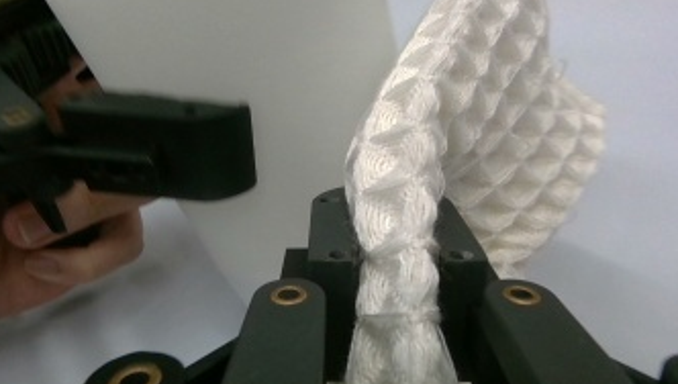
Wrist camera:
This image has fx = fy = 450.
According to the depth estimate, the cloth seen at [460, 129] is 10.7 cm from the camera.
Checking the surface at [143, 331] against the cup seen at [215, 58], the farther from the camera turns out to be the surface at [143, 331].
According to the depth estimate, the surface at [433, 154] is 8.6 cm from the camera.
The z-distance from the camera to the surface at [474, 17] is 9.9 cm.
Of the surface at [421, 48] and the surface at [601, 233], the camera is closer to the surface at [421, 48].
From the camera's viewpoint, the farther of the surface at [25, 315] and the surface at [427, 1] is the surface at [427, 1].
